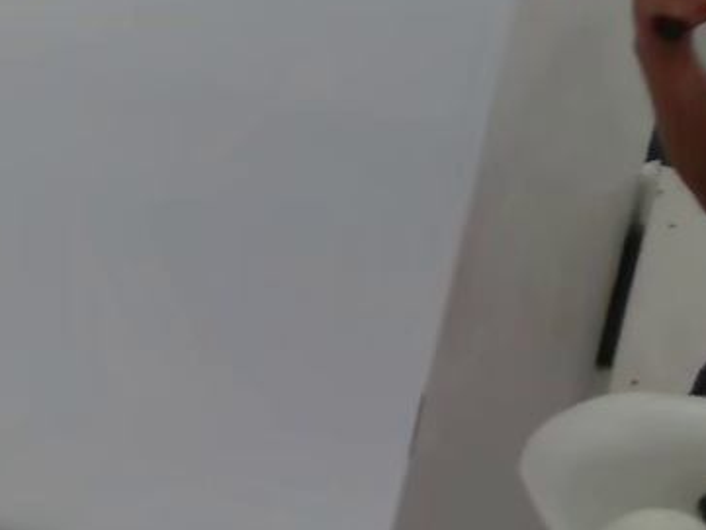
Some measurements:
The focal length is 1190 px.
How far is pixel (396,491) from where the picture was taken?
77 centimeters

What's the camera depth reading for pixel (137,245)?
75 centimeters

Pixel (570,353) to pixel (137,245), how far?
94 centimeters

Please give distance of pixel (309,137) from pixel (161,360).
17 centimeters

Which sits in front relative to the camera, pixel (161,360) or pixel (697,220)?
pixel (161,360)

